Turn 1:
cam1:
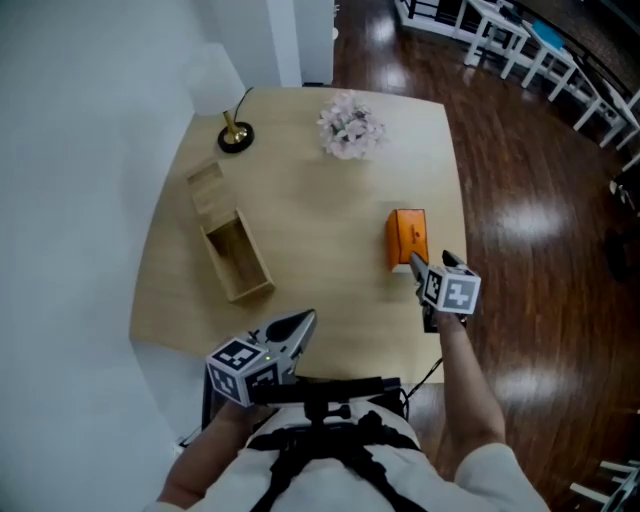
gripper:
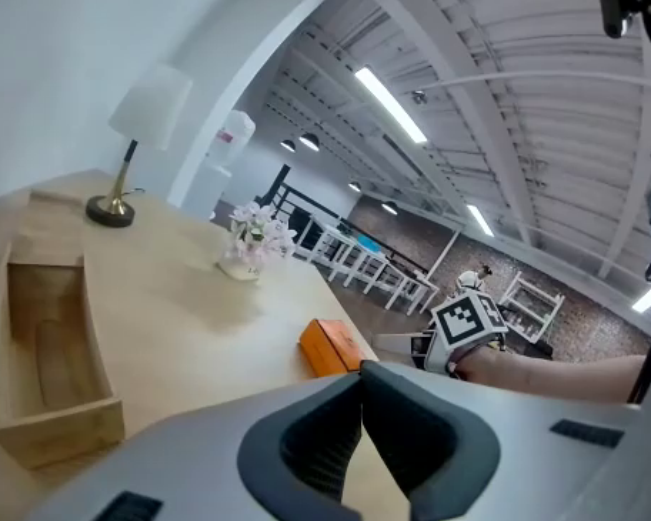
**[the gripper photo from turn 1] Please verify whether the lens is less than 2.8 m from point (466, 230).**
No.

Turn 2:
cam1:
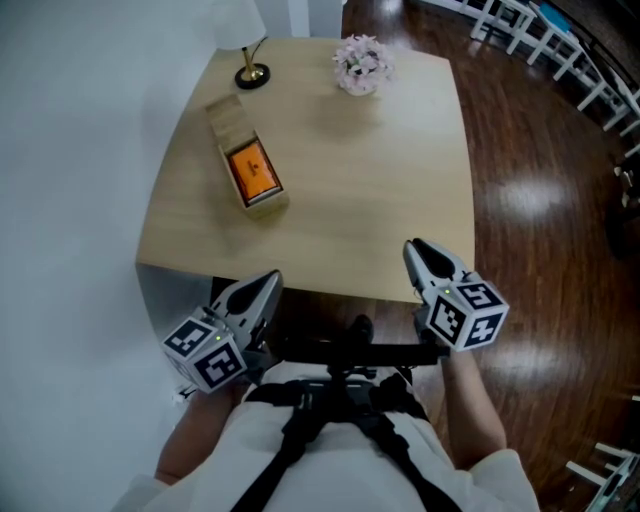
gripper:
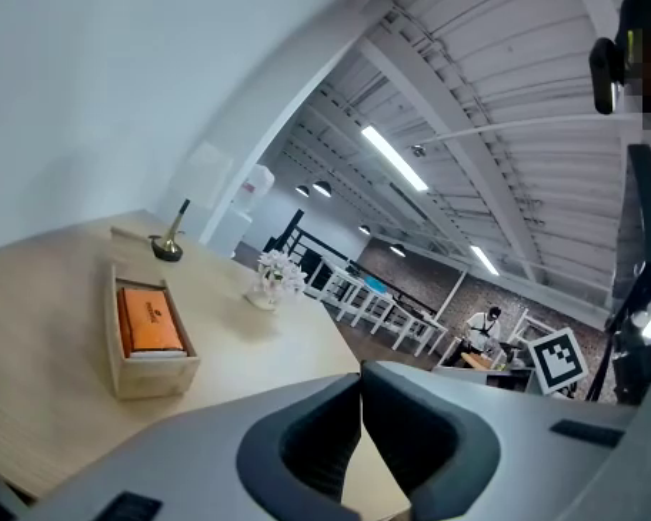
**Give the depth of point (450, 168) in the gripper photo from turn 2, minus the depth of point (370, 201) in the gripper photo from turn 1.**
-2.3 m.

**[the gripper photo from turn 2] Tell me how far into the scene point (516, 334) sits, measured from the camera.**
3.2 m.

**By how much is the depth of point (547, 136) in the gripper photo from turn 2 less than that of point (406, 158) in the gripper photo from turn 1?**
2.8 m.

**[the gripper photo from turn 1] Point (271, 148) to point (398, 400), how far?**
5.5 m.

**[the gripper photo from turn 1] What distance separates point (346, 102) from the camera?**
3.6 m.

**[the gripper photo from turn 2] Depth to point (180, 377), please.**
0.3 m.

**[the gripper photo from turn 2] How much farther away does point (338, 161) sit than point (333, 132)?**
0.8 m.

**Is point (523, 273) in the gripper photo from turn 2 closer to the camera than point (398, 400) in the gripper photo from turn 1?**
No.

